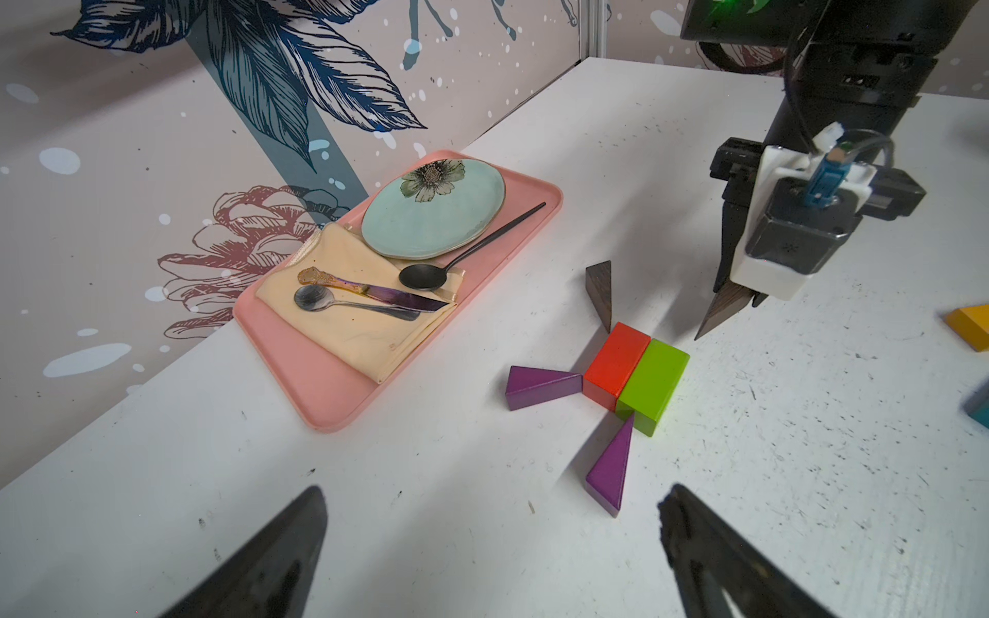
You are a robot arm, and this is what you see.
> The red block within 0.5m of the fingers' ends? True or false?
True
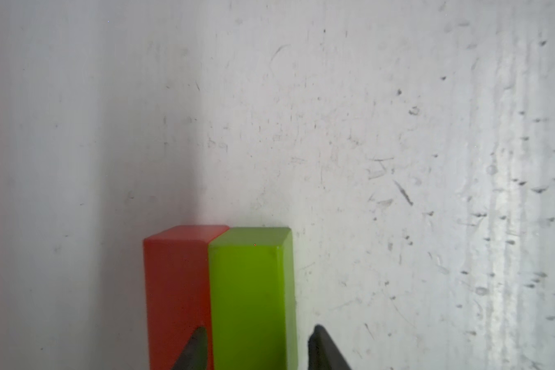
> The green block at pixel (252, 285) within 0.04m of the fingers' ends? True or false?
True
